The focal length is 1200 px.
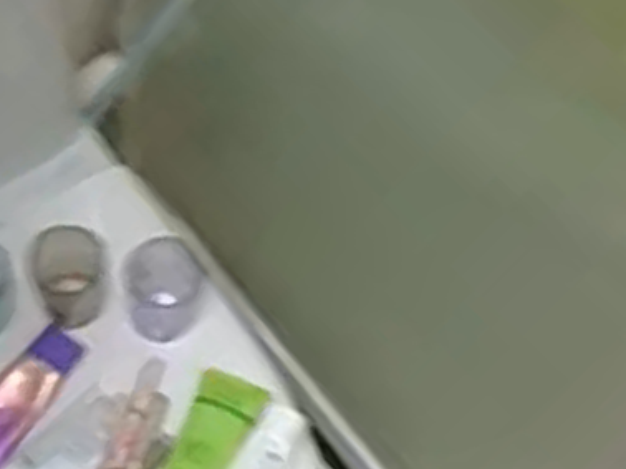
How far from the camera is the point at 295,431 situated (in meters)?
0.946

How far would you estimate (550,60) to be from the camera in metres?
1.546

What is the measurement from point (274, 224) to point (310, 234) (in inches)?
2.11

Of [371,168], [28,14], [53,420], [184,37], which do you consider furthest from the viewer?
[371,168]

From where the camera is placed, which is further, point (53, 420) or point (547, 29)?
point (547, 29)

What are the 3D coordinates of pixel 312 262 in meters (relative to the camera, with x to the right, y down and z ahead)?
(-0.002, 0.040, 1.722)

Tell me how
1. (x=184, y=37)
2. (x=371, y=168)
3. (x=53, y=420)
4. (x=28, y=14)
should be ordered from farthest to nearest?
(x=371, y=168), (x=184, y=37), (x=28, y=14), (x=53, y=420)

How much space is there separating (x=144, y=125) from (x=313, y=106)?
22.6 centimetres

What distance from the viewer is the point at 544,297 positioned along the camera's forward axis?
65.62 inches

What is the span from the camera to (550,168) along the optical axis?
5.295ft

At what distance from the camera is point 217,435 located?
0.943 meters

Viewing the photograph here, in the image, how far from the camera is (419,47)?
1561 mm

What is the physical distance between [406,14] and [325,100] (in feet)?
0.508

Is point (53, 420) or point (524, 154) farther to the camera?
point (524, 154)

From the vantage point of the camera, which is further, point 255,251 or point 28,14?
point 255,251

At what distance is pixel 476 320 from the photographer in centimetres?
171.1

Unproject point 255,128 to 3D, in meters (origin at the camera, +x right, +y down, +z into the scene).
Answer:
(-0.076, -0.142, 1.598)

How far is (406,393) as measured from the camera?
1.748 metres

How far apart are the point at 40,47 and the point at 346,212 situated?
530 mm

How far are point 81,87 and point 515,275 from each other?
0.700m

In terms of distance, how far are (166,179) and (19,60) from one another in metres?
0.335

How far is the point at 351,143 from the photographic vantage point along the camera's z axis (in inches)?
64.14

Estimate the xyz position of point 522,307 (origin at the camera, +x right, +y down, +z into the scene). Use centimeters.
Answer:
(28.4, 9.9, 169.1)
